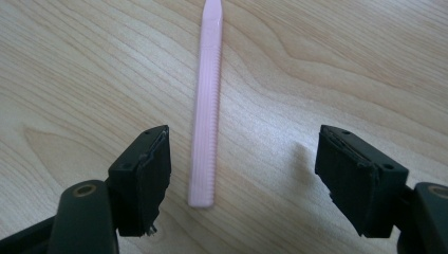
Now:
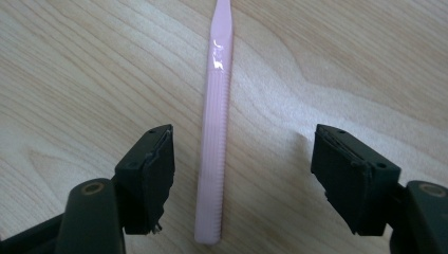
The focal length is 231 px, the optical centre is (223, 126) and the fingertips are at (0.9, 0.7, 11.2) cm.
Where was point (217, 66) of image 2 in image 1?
[208, 42]
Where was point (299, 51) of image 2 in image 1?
[282, 32]
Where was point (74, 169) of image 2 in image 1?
[70, 144]
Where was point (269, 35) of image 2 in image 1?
[255, 20]
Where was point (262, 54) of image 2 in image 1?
[249, 35]
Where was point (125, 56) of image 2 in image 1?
[123, 40]
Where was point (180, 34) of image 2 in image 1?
[175, 21]
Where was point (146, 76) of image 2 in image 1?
[143, 56]
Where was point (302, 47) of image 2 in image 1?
[285, 29]
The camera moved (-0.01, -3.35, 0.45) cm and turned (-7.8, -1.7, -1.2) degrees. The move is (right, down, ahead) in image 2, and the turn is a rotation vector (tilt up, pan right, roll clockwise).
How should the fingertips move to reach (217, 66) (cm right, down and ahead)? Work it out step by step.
In image 1: (208, 42)
Lens distortion: small
With the camera's turn undone = (208, 42) rotated by (7.8, 1.7, 1.2) degrees = (216, 4)
Shift in y = 4 - 66 = -62 px
Pixels from centre = 4 - 126 = -122 px
Depth = (focal length × move down - pixels from centre × move ahead) / shift = (231 × (-3.35) - (-122) × 0.45) / (-62) = (-773.85 - (-54.9)) / (-62) = -718.95 / (-62) = 11.6 cm
Right of the camera = (x - centre x) × depth / focal length = (217 - 223) × 11.6 / 231 = -0.3 cm
Down from the camera = (y - centre y) × depth / focal length = (66 - 126) × 11.6 / 231 = -3.0 cm
Offset = (right, down, depth) - fingertips = (-0.3, -3.0, 11.6) - (0.9, 0.7, 11.2) = (-1.2, -3.7, 0.4) cm
Between the fingers? no
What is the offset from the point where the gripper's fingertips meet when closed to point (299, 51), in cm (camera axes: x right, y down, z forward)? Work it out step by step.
In image 1: (282, 32)
Lens distortion: small
With the camera's turn undone = (282, 32) rotated by (7.8, 1.7, 1.2) degrees = (296, -7)
Shift in y = -7 - 51 = -58 px
Pixels from centre = -7 - 126 = -133 px
Depth = (focal length × move down - pixels from centre × move ahead) / shift = (231 × (-3.35) - (-133) × 0.45) / (-58) = (-773.85 - (-59.85)) / (-58) = -714 / (-58) = 12.3 cm
Right of the camera = (x - centre x) × depth / focal length = (299 - 223) × 12.3 / 231 = 4.0 cm
Down from the camera = (y - centre y) × depth / focal length = (51 - 126) × 12.3 / 231 = -4.0 cm
Offset = (right, down, depth) - fingertips = (4.0, -4.0, 12.3) - (0.9, 0.7, 11.2) = (3.1, -4.7, 1.1) cm
Between the fingers? no
